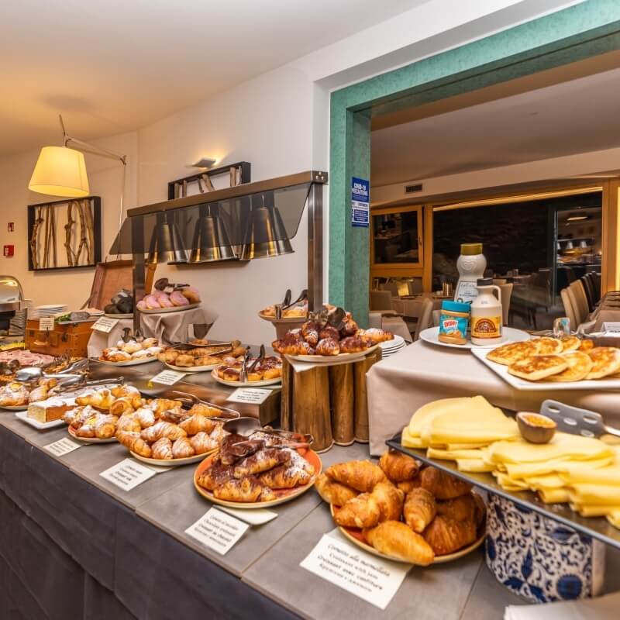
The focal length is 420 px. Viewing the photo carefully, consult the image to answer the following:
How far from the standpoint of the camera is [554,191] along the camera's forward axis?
6.13 meters

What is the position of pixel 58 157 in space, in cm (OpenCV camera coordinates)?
(-177, -107, 296)

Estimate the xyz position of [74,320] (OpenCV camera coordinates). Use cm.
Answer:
(-124, 6, 222)

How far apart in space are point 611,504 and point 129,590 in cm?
85

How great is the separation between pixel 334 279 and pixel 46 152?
87.3 inches

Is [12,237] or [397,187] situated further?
[397,187]

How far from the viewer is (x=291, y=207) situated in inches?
54.4

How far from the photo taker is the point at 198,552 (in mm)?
724

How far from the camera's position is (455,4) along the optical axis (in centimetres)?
203

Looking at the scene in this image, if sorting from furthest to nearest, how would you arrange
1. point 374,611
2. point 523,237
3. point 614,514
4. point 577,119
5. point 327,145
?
1. point 523,237
2. point 577,119
3. point 327,145
4. point 374,611
5. point 614,514

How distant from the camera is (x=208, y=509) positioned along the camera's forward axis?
0.83m

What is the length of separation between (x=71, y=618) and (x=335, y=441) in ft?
2.55

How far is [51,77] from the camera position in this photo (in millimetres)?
2844

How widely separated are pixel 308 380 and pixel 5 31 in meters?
2.71

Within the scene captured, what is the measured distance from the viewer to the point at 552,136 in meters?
4.49

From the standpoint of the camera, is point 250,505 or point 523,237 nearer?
point 250,505

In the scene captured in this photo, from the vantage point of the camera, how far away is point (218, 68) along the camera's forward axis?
2.79m

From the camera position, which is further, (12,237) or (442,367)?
(12,237)

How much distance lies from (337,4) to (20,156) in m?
4.06

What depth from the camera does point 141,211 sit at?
6.01 feet

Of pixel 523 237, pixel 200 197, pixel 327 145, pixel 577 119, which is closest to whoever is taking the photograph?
pixel 200 197

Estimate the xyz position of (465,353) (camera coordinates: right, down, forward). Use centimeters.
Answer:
(37, 10, 101)

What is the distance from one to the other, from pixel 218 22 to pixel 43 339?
1942mm
